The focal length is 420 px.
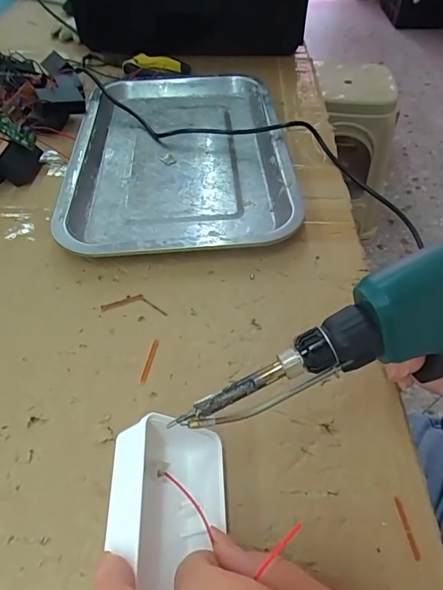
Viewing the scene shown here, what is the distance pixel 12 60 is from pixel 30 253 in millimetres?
360

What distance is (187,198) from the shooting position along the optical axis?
388 mm

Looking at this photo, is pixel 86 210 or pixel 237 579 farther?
pixel 86 210

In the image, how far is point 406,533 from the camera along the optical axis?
0.735 ft

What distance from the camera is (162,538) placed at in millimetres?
213

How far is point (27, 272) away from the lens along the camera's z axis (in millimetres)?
339

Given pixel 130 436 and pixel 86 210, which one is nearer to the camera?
pixel 130 436

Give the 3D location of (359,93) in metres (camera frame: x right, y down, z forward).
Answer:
(0.405, -0.590, 1.181)

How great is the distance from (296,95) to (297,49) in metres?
0.136

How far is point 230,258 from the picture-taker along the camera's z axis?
342 mm

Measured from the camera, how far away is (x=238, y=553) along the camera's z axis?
7.56 inches

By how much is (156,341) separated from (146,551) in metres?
0.126

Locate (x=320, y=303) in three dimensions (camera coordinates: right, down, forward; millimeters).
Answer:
(73, 6, 314)

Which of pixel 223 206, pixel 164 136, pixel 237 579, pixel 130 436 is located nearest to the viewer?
pixel 237 579

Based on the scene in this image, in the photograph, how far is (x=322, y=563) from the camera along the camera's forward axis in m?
0.218

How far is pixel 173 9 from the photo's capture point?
548 mm

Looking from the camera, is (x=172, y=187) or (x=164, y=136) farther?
(x=164, y=136)

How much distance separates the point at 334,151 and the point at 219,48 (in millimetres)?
295

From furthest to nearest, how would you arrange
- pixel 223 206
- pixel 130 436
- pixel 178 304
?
1. pixel 223 206
2. pixel 178 304
3. pixel 130 436

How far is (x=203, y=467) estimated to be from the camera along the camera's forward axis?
0.236 meters

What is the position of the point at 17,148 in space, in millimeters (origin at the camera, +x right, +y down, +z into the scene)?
(-198, -143, 402)

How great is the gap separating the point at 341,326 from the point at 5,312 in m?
0.248

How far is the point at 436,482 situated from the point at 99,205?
0.392 metres
